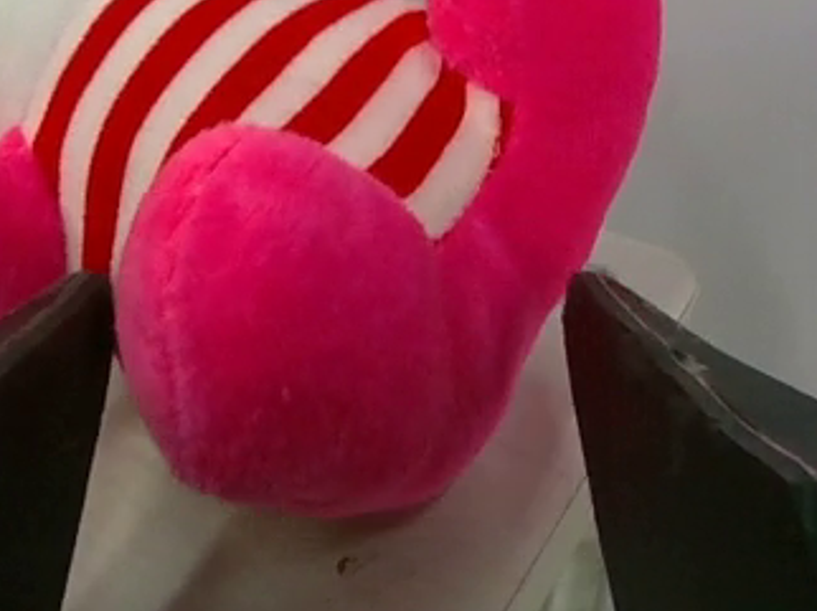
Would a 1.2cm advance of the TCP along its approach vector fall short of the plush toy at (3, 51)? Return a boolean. true
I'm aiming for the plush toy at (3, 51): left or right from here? left
